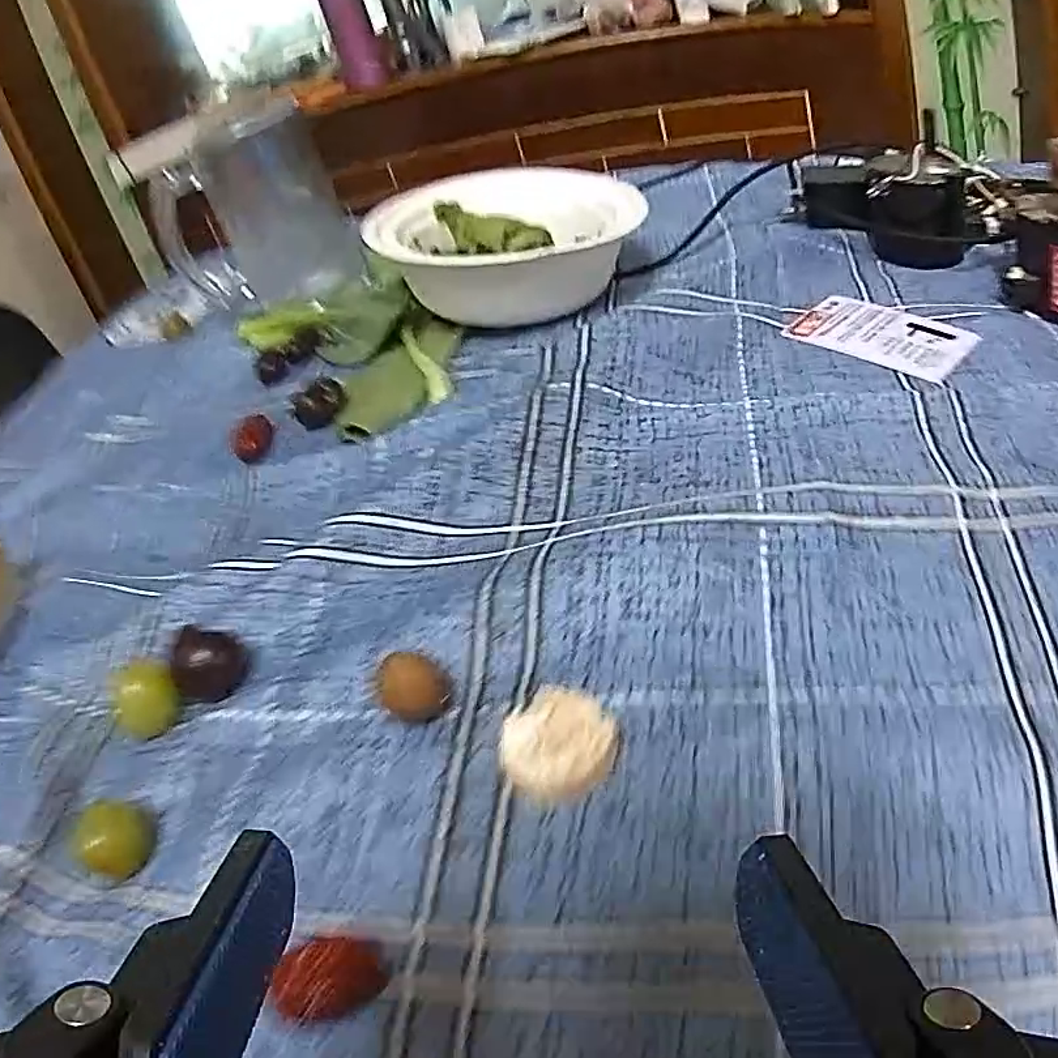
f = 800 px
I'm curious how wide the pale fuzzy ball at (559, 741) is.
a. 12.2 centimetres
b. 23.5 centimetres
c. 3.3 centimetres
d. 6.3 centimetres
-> c
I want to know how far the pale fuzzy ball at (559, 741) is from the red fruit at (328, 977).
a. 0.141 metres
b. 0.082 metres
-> b
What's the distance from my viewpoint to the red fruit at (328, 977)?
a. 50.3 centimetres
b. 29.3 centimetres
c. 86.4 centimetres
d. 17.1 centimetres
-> d
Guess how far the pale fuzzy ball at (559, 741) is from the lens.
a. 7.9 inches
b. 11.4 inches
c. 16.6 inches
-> a
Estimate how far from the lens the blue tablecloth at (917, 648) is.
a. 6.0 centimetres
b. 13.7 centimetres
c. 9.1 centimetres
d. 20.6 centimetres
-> d
